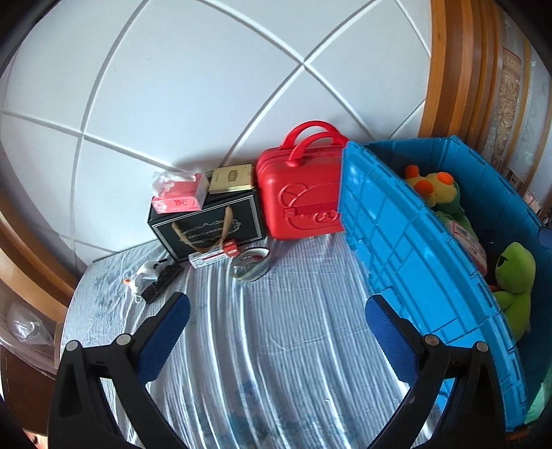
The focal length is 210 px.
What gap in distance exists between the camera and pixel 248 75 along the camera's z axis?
40.0 centimetres

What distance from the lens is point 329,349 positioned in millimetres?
411

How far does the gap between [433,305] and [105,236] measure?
91.3 centimetres

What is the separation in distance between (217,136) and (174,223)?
0.816ft

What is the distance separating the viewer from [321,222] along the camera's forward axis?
1.794 feet

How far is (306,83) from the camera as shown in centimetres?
44.8

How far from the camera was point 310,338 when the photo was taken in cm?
43.1

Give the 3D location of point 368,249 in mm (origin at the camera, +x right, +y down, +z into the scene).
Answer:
(182, 29, 387)

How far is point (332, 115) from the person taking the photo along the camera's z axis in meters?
0.54

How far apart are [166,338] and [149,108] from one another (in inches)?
20.60

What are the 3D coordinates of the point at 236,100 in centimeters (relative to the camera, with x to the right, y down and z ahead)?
(-9.7, -32.7, 44.1)

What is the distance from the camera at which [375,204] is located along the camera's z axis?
0.33 m

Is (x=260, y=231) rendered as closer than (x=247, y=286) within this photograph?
No

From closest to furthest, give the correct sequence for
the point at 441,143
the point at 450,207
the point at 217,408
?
the point at 217,408 → the point at 450,207 → the point at 441,143

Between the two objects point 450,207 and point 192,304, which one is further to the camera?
point 192,304

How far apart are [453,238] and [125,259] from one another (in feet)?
2.86

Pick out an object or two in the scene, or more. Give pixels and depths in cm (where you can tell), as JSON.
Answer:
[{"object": "black strip", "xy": [161, 282], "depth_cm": 52.5}, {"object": "green frog plush", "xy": [514, 276]}, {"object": "blue plastic crate", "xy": [407, 241], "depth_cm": 26.6}, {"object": "pink tissue pack", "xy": [179, 193], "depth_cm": 42.1}, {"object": "red case", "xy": [300, 200], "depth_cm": 48.4}, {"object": "white toy", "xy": [145, 274], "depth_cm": 51.7}]

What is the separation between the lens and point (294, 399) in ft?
1.13
